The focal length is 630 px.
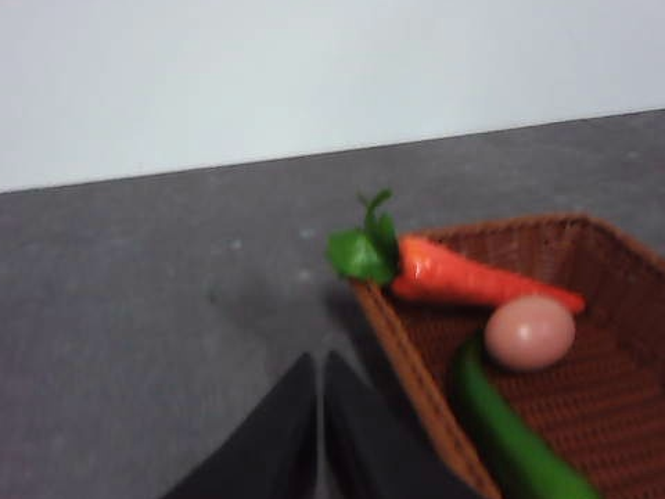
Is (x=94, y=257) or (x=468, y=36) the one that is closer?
(x=94, y=257)

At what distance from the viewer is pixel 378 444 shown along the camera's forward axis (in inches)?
3.42

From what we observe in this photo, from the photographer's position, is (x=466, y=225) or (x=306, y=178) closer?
(x=466, y=225)

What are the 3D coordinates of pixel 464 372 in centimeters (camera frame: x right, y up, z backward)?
(7.5, -6.9, -36.1)

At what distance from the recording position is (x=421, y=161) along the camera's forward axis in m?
0.763

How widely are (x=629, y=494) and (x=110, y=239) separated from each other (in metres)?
0.489

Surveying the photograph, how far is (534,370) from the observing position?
1.277 ft

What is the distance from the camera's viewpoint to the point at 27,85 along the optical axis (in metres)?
0.682

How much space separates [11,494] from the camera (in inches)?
13.90

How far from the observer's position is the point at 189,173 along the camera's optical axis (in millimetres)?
760

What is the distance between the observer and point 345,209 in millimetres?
653

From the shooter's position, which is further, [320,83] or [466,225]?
[320,83]

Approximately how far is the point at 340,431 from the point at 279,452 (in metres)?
0.012

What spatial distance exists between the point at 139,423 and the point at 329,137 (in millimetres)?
489

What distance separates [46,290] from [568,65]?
69.0 centimetres

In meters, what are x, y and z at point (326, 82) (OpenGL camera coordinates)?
(-0.008, 0.205, -0.763)

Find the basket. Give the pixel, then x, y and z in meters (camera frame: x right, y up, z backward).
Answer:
[643,412], at (0.177, -0.092, -0.368)

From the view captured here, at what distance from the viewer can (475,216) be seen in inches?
24.63
